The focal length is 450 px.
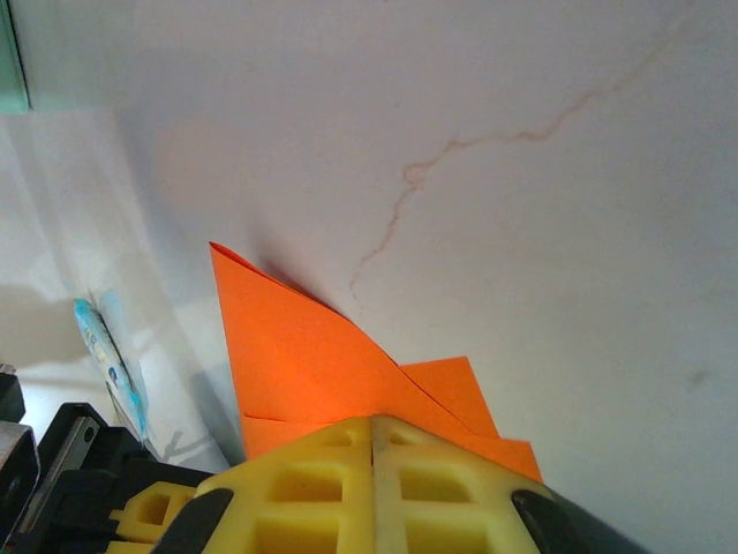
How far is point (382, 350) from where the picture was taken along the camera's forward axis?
85mm

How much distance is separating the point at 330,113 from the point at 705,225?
0.06 m

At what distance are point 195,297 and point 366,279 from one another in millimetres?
114

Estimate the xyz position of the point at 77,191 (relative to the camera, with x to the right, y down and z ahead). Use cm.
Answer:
(-22.6, -6.7, 35.1)

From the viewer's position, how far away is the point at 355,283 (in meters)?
0.09

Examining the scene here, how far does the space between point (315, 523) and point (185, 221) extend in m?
0.12

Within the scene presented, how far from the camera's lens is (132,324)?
326 mm

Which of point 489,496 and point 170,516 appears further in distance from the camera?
point 170,516

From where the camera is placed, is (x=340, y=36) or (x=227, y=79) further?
(x=227, y=79)

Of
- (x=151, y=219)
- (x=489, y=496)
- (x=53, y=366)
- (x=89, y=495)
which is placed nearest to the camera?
(x=489, y=496)

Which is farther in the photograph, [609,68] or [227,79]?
[227,79]

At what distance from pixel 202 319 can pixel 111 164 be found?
0.11 metres

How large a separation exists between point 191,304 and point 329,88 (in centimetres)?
13.1

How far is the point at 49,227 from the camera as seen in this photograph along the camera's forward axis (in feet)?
2.10

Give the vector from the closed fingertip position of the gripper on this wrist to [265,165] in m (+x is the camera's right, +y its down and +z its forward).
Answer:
(-0.024, -0.058, 0.006)

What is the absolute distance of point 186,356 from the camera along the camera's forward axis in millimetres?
218

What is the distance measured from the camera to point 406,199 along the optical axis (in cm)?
6.9

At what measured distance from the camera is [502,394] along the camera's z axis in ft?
0.21

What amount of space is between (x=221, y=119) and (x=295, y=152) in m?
0.03

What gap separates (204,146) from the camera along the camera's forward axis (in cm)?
12.4

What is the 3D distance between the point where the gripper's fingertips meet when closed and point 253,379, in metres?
0.04

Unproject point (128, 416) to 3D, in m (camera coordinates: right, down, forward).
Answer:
(-0.304, 0.177, 0.574)

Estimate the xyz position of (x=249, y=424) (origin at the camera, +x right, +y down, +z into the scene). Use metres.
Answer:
(-0.036, 0.045, 0.138)

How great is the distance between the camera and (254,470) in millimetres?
69

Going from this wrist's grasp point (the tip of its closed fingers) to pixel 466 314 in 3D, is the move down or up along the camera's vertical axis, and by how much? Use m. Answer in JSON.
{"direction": "up", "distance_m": 0.028}

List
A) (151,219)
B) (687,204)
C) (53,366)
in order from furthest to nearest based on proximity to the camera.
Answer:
(53,366), (151,219), (687,204)

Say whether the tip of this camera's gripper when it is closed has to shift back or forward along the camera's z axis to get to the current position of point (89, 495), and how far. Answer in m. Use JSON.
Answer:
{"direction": "forward", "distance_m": 0.068}
